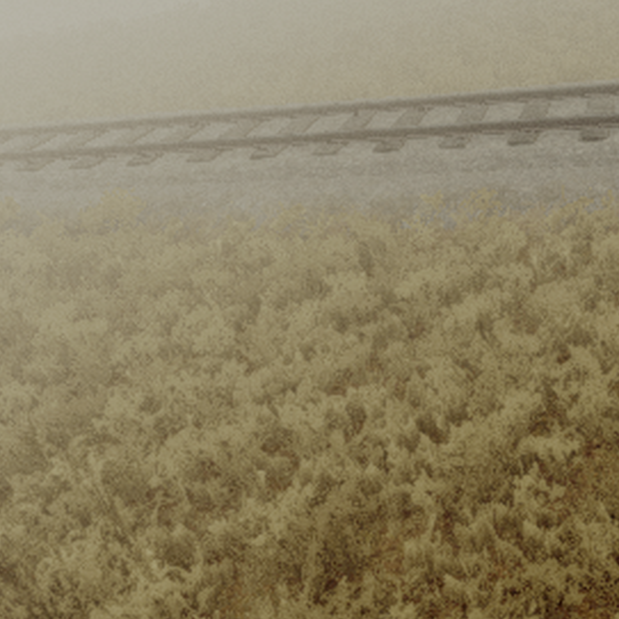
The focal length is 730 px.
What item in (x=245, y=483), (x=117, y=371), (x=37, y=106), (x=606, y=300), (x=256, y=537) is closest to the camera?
(x=256, y=537)

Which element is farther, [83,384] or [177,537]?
[83,384]

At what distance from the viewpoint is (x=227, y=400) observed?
26.3ft

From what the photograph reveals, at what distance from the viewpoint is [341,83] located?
16328 mm

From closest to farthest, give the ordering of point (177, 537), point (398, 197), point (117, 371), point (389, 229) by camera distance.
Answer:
point (177, 537) → point (117, 371) → point (389, 229) → point (398, 197)

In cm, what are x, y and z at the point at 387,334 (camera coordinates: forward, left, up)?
(813, -91, -26)

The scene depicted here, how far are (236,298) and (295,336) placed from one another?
5.30 feet

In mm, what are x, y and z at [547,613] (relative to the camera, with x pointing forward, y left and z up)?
(4833, -1612, -2026)

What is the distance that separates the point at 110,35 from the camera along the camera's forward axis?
29.5 m

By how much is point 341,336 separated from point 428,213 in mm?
2939

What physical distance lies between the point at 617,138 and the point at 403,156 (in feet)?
10.7

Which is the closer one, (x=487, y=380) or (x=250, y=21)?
(x=487, y=380)

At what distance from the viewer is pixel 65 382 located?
9.16 metres

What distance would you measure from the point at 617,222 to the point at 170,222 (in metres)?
6.52

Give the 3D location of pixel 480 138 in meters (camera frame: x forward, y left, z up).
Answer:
(11.06, -2.72, 2.72)

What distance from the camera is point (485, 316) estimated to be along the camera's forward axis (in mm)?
7633

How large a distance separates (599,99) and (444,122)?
2.63 meters

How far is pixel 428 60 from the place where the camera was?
17403 millimetres

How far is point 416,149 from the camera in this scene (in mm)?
11239

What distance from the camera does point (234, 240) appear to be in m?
10.6

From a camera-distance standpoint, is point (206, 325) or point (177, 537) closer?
point (177, 537)

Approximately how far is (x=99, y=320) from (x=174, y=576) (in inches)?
165

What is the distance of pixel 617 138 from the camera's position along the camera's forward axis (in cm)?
984
